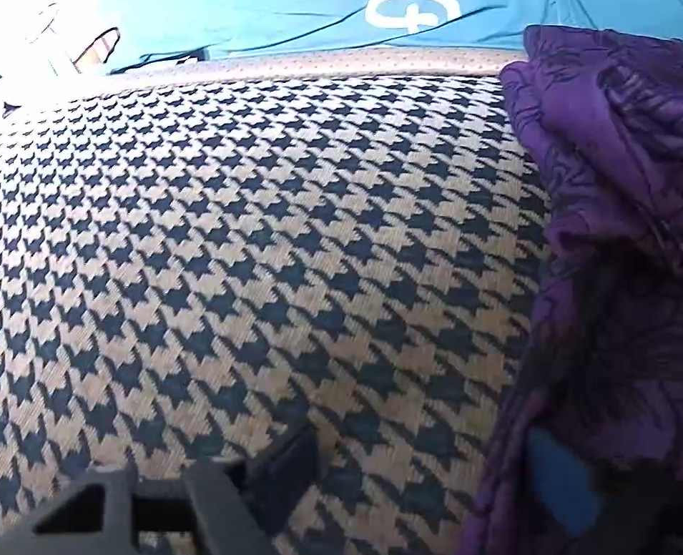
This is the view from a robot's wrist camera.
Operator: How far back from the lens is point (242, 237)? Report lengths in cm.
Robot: 25.5 centimetres.
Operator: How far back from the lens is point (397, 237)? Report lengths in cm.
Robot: 24.0 centimetres.
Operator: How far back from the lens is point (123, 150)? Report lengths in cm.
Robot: 35.0 centimetres.
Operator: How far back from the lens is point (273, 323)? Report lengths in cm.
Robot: 21.0 centimetres.
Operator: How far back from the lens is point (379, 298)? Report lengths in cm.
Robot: 21.3 centimetres.
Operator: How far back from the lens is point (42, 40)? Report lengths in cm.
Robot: 50.0 centimetres.
